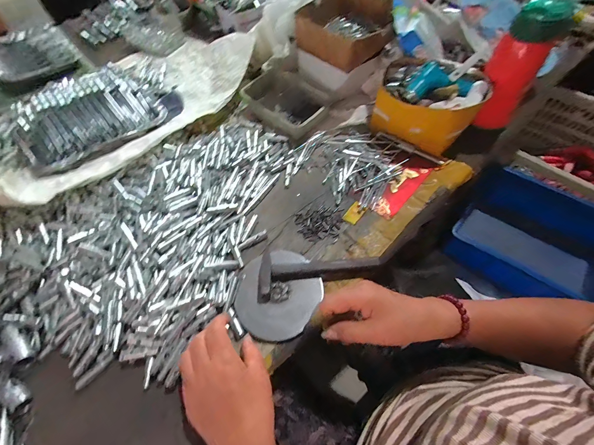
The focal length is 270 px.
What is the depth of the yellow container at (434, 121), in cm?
51.5
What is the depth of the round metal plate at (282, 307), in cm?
38.5
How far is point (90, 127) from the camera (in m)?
0.501
